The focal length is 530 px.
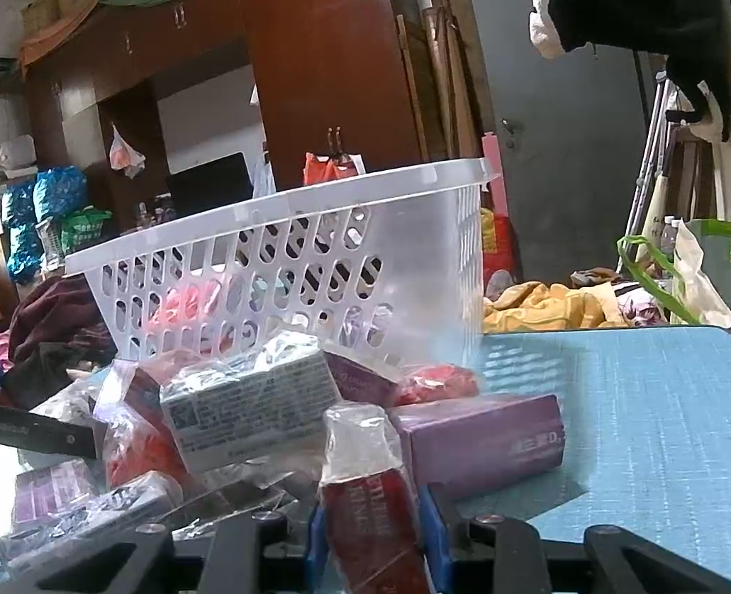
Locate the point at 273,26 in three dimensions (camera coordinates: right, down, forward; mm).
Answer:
(-459, -1371, 2385)

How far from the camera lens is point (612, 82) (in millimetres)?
2223

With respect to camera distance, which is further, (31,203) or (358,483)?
(31,203)

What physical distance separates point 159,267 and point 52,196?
3.097 metres

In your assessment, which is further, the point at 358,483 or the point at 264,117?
the point at 264,117

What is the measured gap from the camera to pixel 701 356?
27.7cm

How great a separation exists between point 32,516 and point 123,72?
3.257m

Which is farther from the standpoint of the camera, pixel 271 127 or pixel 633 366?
pixel 271 127

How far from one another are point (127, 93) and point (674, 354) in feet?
11.335

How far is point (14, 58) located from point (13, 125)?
549 millimetres

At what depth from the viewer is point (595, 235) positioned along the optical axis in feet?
7.914

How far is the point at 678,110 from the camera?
110.1 cm

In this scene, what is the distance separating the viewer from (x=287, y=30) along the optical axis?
7.772 feet

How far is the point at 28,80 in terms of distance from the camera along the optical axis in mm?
3034

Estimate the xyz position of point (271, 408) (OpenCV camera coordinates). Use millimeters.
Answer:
(-35, 41, 190)

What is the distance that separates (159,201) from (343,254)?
10.699 ft

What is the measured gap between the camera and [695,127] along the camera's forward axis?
1.075 meters

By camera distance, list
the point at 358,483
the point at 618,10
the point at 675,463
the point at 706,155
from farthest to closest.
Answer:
1. the point at 706,155
2. the point at 618,10
3. the point at 675,463
4. the point at 358,483

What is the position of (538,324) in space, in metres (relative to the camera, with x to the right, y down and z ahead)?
(0.329, 0.047, 0.972)

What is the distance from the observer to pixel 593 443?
216 millimetres

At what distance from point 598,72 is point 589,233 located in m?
0.812

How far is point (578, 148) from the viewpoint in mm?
2355

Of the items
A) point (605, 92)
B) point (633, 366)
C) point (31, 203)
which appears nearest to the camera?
point (633, 366)
